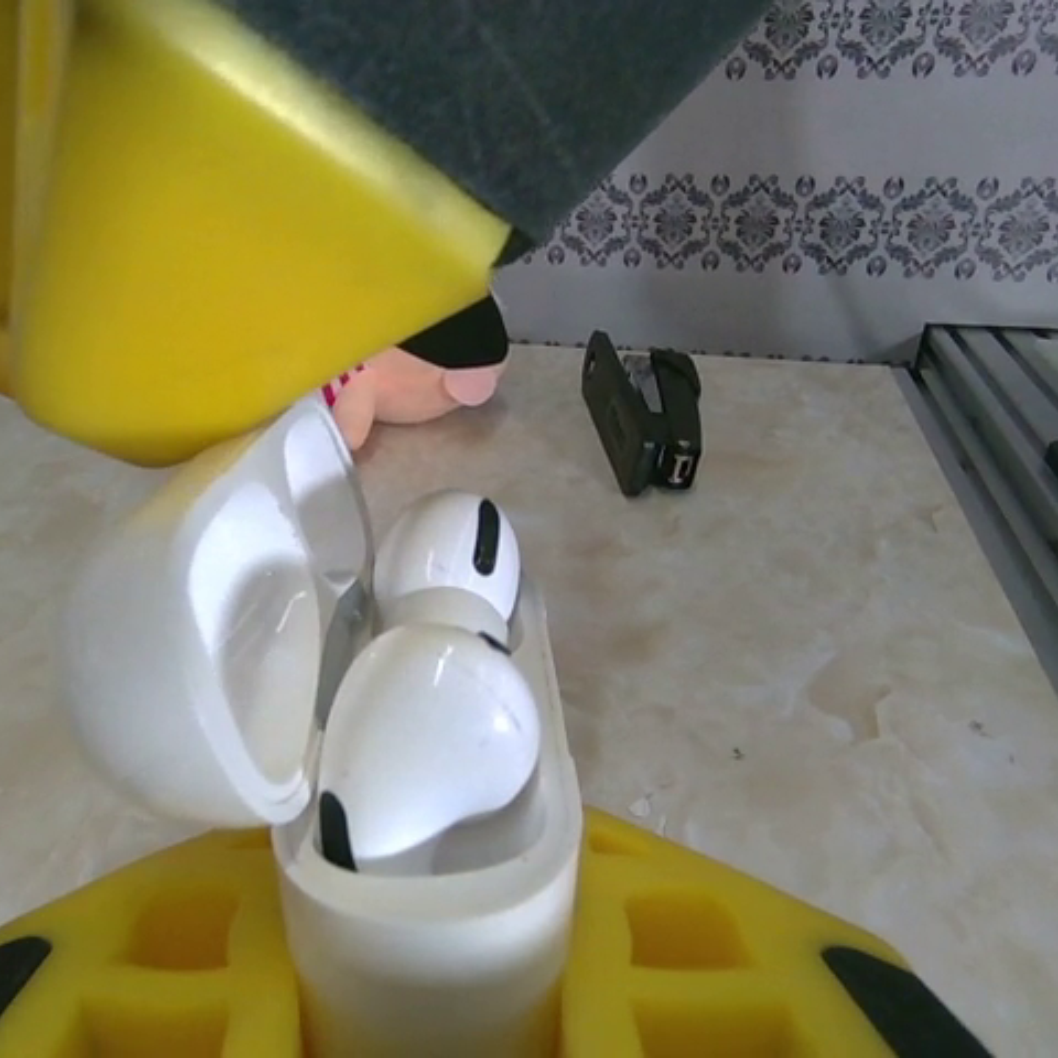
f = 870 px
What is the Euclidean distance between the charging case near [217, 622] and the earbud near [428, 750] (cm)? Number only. 1.8
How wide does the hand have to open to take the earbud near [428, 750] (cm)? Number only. 1.6
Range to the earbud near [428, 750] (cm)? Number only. 6.2
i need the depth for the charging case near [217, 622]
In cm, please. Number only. 6.3
